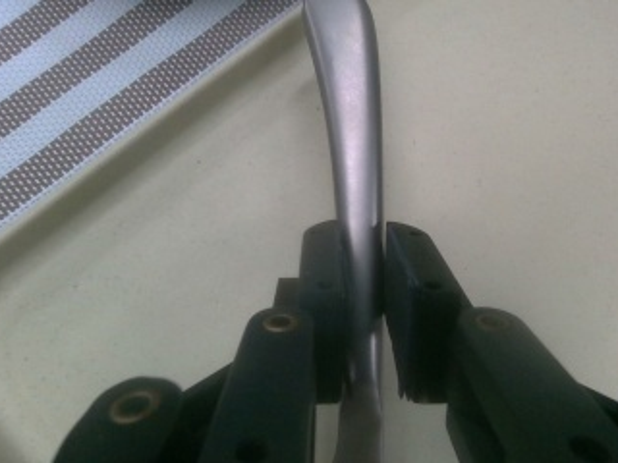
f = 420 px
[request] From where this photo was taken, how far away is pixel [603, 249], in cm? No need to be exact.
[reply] I'd say 14 centimetres.
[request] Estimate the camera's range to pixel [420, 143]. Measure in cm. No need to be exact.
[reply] The depth is 14 centimetres.
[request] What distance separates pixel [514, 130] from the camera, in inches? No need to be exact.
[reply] 6 inches.
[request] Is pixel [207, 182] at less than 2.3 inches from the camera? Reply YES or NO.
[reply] NO.
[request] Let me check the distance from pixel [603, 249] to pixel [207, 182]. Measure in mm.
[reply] Around 133 millimetres.
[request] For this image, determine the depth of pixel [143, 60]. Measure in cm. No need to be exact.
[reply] It's roughly 14 centimetres from the lens.
